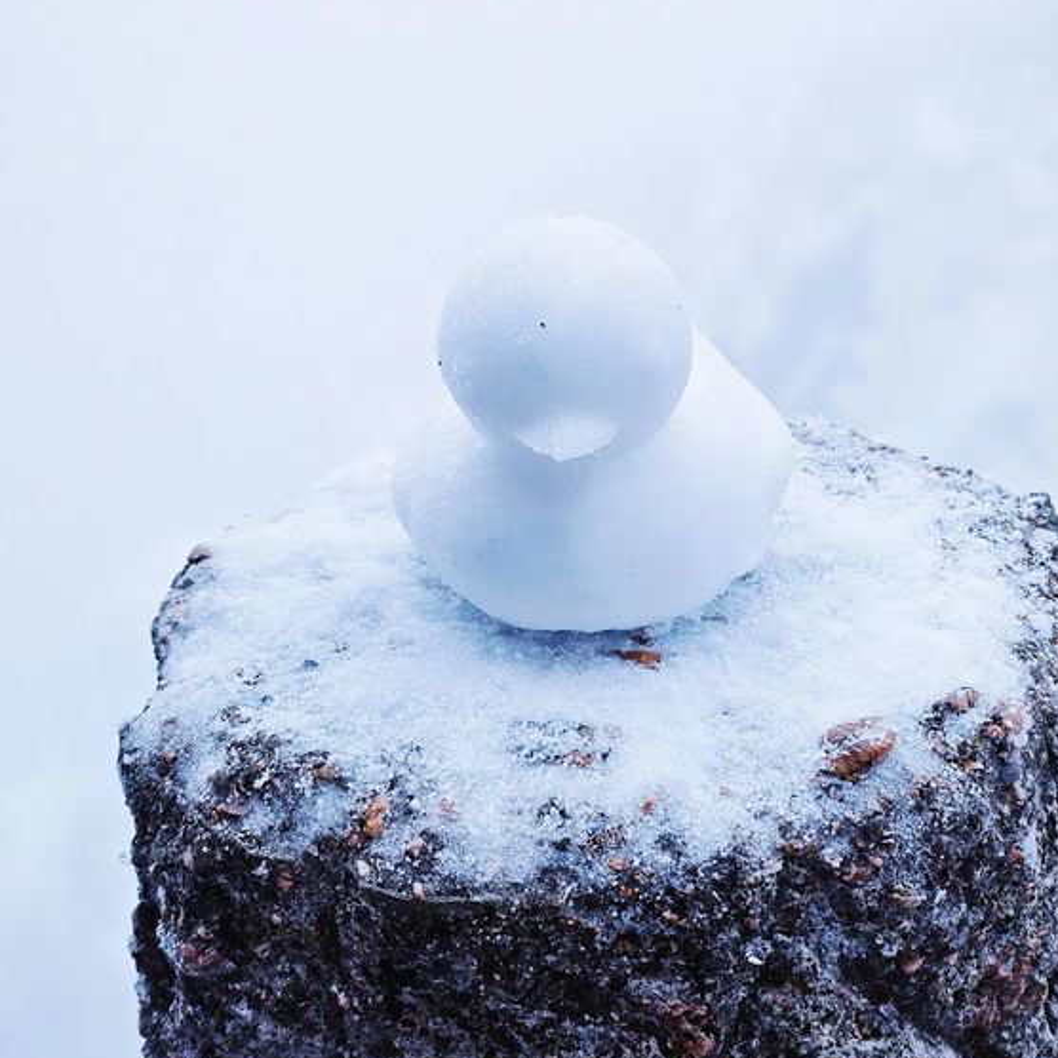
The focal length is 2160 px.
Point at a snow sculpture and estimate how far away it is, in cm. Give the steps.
Pixel: (585, 438)
Endpoints: (524, 225), (638, 625)
Apparent size = √((638 − 524)² + (625 − 225)²) = 416 px
True size ≈ 7.6 cm
Distance from the camera = focal length × true size ÷ apparent size = 2160 × 7.6 ÷ 416 = 39.5 cm
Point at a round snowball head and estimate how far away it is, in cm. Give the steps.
Pixel: (566, 339)
Endpoints: (444, 313), (687, 366)
Apparent size = √((687 − 444)² + (366 − 313)²) = 249 px
True size ≈ 4.4 cm
Distance from the camera = focal length × true size ÷ apparent size = 2160 × 4.4 ÷ 249 = 38.2 cm
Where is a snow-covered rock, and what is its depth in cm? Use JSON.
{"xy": [632, 857], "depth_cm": 36.0}
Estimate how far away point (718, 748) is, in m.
0.380
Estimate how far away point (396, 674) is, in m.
0.403
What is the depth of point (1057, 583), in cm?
43.1
